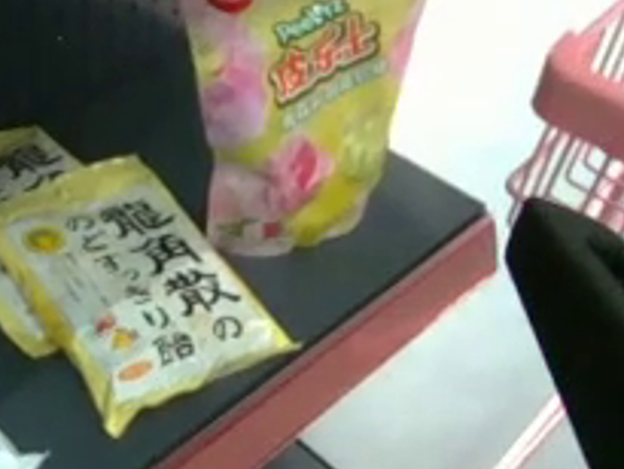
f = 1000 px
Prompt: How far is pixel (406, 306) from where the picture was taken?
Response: 68.9 centimeters

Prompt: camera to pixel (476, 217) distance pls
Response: 74.6 centimeters

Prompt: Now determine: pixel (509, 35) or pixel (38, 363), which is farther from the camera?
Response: Pixel (509, 35)

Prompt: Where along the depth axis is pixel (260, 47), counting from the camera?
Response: 60.1 centimeters

